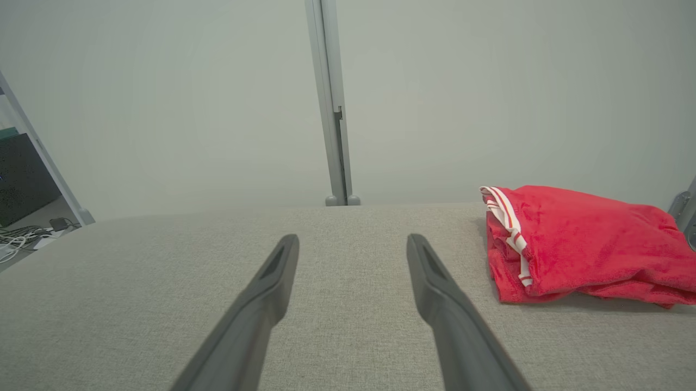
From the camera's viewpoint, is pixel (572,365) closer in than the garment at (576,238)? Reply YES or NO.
YES

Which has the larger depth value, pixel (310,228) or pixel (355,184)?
Pixel (355,184)

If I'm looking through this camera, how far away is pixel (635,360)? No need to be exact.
8 inches

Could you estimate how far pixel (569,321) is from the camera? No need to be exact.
10 inches

